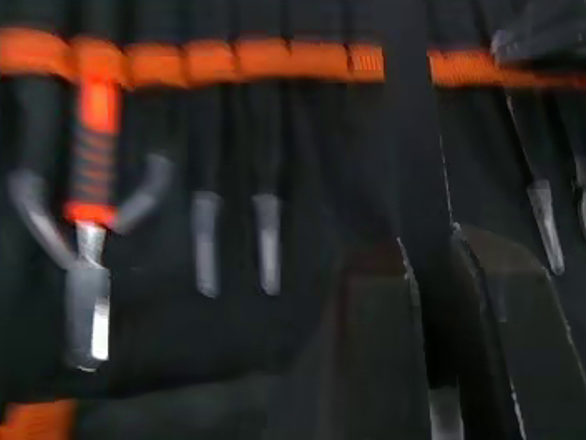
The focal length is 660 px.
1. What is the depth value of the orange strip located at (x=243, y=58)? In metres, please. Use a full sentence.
Along the camera's viewing axis, the orange strip located at (x=243, y=58) is 0.181 metres out.
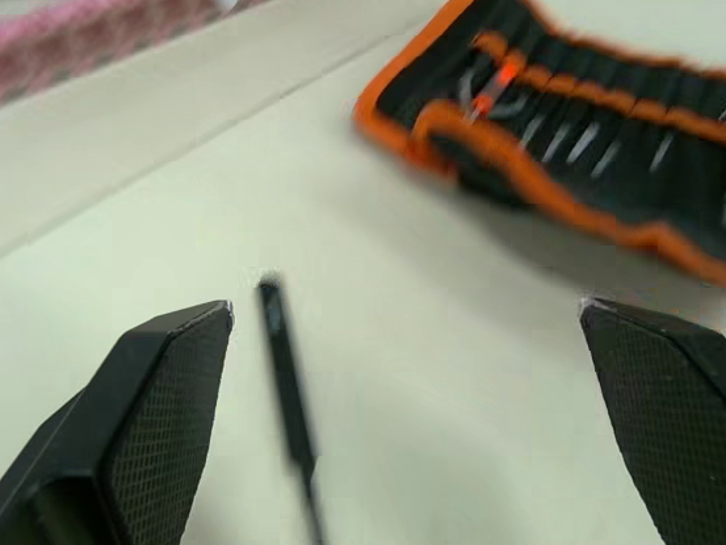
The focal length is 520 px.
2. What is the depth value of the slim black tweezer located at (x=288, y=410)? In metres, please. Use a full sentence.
Along the camera's viewing axis, the slim black tweezer located at (x=288, y=410) is 0.168 metres out.
